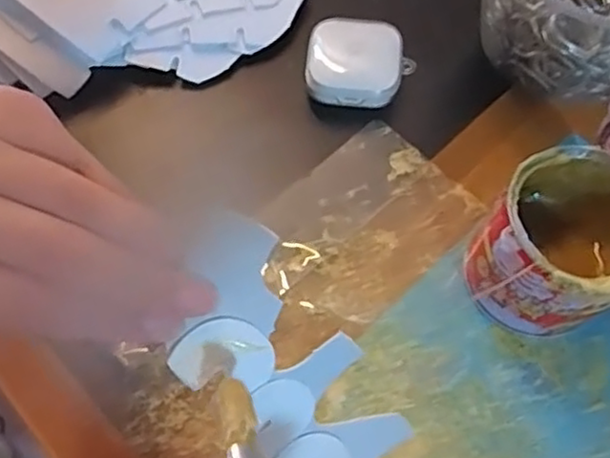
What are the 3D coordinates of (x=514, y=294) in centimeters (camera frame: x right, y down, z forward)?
(9.1, 2.8, 30.2)

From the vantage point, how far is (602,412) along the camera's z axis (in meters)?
0.320

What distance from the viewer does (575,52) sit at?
1.164 ft

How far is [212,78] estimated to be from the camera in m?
0.394

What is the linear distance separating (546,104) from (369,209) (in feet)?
0.403

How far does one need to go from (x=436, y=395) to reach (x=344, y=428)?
73 mm

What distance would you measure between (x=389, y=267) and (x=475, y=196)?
0.065m

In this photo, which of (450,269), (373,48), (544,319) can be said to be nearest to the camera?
(544,319)

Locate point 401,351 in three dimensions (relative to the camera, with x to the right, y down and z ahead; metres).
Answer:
(0.046, 0.059, 0.326)

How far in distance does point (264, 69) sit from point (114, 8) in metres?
0.096

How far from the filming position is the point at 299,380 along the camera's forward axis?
0.235 meters

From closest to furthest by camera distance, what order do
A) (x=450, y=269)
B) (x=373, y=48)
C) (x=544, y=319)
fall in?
1. (x=544, y=319)
2. (x=450, y=269)
3. (x=373, y=48)

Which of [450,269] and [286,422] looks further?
[450,269]

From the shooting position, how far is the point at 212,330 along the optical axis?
0.706 ft

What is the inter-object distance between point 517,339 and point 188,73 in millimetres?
233

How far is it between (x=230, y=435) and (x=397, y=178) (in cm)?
21.3

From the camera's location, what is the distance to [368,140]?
0.380 metres

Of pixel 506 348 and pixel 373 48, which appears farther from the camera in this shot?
pixel 373 48

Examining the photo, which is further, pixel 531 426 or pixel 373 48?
pixel 373 48

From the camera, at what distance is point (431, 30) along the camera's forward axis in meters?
0.435

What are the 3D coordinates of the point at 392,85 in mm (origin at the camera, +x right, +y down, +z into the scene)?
(48, -79, 373)

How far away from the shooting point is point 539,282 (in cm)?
28.3

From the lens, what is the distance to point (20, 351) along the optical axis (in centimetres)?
32.0
